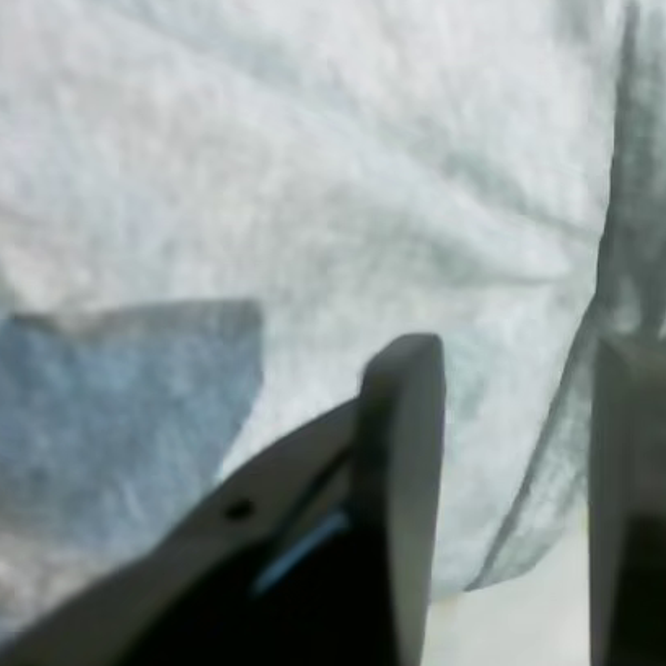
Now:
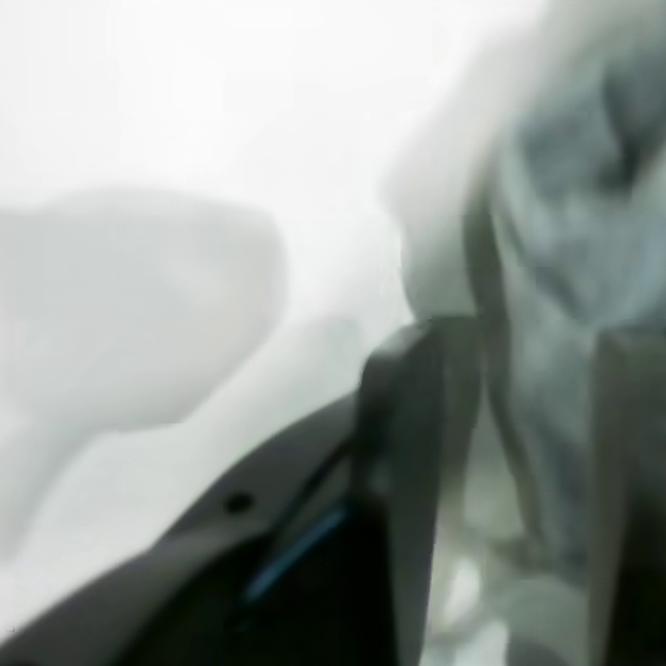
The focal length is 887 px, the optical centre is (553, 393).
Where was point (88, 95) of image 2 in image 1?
out of view
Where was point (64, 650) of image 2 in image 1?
on the gripper
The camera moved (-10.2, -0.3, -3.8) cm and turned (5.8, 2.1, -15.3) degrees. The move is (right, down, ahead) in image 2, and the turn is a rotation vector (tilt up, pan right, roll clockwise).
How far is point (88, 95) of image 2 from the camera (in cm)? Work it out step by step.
In image 1: out of view, so can't triangulate
Estimated depth: about 15.2 cm
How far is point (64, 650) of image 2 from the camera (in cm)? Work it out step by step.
In image 1: it moves with the camera, so can't triangulate
Estimated depth: about 6.5 cm
